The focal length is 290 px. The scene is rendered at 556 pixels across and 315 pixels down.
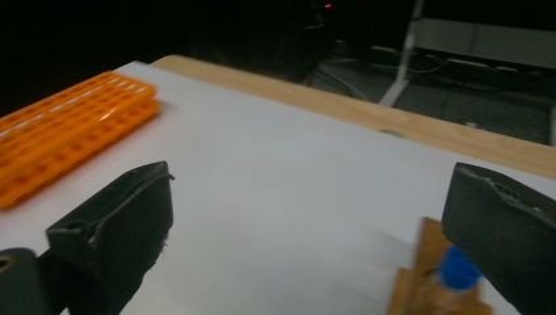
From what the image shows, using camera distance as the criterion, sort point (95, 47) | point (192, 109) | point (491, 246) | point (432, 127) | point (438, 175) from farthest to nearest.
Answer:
point (95, 47) → point (192, 109) → point (432, 127) → point (438, 175) → point (491, 246)

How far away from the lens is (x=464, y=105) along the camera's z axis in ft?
4.967

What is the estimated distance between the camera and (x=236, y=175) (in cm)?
34.5

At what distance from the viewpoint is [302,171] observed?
0.344 m

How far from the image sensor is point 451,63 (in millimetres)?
1819

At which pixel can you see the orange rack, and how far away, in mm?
(59, 138), 341 mm

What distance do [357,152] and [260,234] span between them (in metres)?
0.165

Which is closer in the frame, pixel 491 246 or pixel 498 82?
pixel 491 246

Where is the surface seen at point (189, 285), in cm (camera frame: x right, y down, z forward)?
(-7.7, 11.2, 24.8)

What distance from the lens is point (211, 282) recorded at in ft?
0.817

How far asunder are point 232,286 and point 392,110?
1.199 ft

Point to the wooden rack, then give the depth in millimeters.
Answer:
(418, 276), 161 millimeters

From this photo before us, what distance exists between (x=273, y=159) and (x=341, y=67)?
1710 millimetres

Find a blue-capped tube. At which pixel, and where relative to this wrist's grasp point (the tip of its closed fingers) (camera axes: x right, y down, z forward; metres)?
[456,269], offset (0.065, 0.040, 0.004)

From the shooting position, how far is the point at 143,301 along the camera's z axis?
240 millimetres

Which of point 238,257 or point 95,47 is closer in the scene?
point 238,257

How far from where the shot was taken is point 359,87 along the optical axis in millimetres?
1704

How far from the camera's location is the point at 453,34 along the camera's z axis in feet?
4.578

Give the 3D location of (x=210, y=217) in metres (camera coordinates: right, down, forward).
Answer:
(-0.071, 0.064, 0.301)

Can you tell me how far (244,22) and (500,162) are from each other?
1.413 metres
